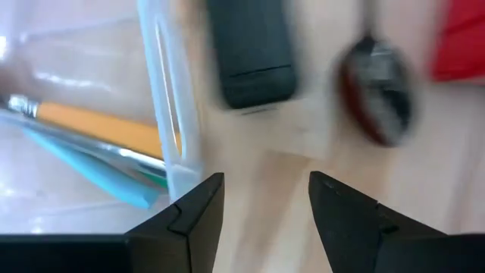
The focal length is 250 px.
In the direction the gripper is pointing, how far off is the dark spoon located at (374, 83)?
About 0.035 meters.
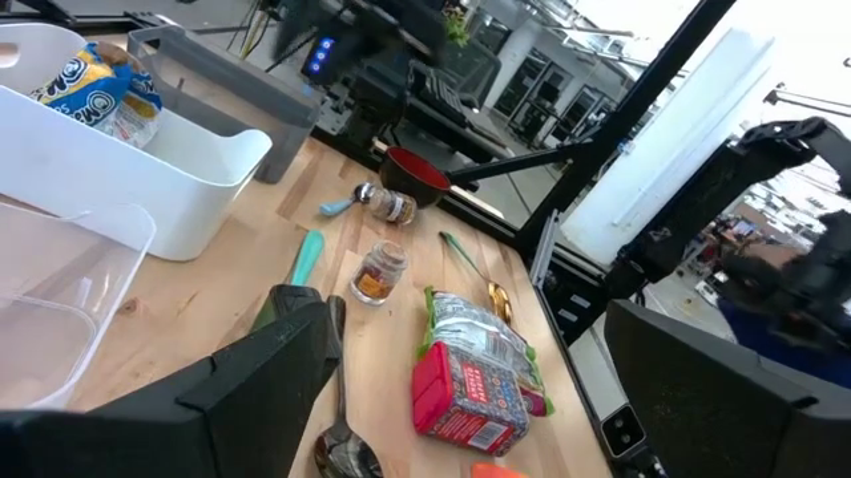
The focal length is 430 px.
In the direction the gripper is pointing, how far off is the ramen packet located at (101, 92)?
About 0.209 meters.
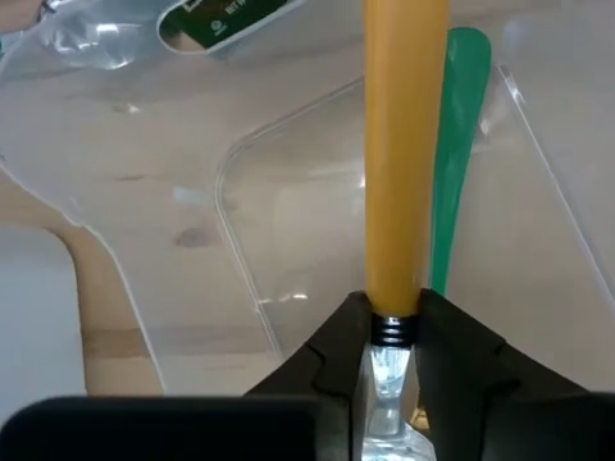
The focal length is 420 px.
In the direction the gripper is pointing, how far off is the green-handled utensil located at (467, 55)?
About 0.064 meters.
